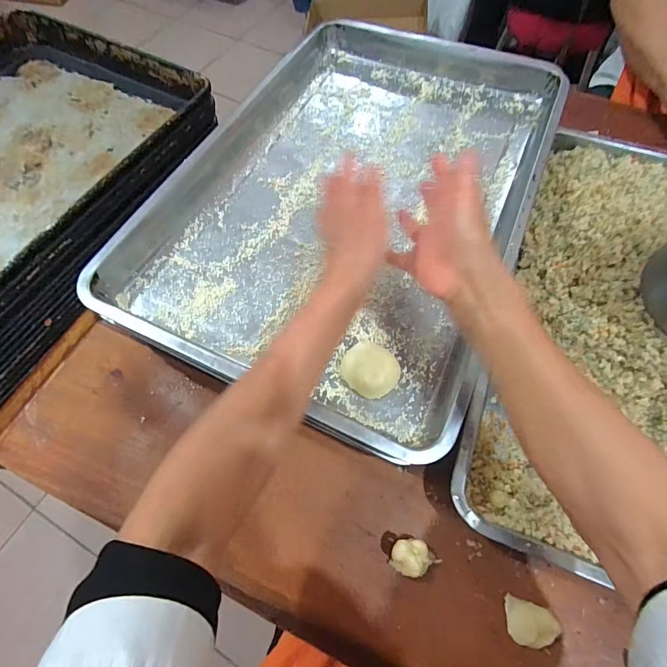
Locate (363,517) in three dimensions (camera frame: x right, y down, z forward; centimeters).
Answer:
(3.1, 18.8, 38.5)

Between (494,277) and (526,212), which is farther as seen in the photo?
(526,212)

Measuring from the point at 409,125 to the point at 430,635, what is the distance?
62.6 centimetres

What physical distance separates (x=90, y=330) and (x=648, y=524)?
0.565 m

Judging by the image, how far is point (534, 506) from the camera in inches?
13.90

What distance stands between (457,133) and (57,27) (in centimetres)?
70.3

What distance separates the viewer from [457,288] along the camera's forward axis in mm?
286

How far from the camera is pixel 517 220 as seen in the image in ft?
1.378

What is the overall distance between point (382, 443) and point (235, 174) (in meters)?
0.398

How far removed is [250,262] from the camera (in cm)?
44.4

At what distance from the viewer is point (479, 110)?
569 mm

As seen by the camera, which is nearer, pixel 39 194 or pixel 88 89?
pixel 39 194

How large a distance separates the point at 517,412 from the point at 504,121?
48.3cm

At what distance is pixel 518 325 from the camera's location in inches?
10.28

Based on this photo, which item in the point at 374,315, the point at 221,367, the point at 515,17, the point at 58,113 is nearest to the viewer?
the point at 221,367

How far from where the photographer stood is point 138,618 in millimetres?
169

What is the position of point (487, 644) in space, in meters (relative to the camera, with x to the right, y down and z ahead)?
(0.139, 0.281, 0.340)

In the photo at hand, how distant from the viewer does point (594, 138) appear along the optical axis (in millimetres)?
582

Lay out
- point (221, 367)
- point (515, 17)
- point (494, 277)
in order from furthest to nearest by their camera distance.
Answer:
point (515, 17) > point (221, 367) > point (494, 277)

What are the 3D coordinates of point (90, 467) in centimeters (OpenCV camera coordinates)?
(-26.3, 14.5, 40.7)

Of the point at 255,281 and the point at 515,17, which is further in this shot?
the point at 515,17

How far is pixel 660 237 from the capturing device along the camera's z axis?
395mm

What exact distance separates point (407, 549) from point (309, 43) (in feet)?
2.432
